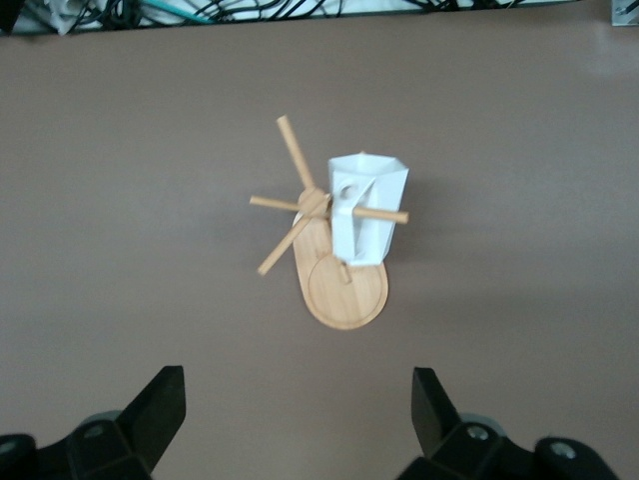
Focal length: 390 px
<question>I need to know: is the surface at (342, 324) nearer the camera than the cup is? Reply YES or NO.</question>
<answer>NO</answer>
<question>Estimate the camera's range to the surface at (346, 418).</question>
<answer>63.9 cm</answer>
